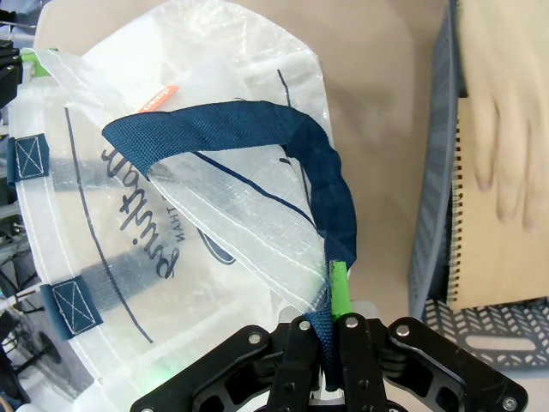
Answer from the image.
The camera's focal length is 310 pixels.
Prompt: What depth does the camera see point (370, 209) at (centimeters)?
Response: 31.8 centimeters

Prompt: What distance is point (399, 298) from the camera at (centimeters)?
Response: 33.0 centimeters

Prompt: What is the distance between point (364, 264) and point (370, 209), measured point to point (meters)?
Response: 0.063 meters

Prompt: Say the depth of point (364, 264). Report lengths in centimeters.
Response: 33.3 centimeters

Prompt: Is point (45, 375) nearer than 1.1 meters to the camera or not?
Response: Nope

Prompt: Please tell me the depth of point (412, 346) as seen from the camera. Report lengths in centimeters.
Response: 8.8 centimeters

